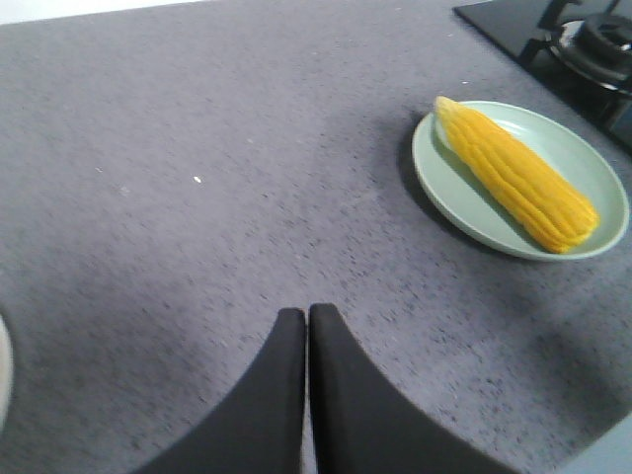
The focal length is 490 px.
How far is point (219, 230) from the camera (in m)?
0.368
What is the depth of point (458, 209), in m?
0.411
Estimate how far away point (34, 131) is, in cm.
40.4
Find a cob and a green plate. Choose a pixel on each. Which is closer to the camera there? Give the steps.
Cob: at (560, 217), depth ≈ 38.3 cm
Green plate: at (448, 182), depth ≈ 43.3 cm
Depths: 38.3 < 43.3
Answer: cob
